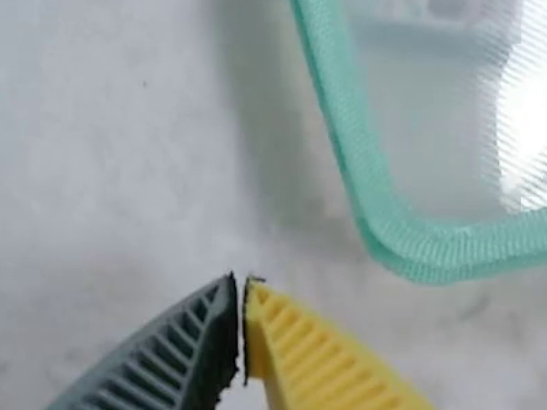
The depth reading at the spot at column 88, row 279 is 184 mm.
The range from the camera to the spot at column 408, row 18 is 191 mm.
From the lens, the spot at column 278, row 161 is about 186 mm away.
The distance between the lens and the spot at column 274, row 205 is 183 mm.
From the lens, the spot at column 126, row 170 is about 191 mm away.
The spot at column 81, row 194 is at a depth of 190 mm.
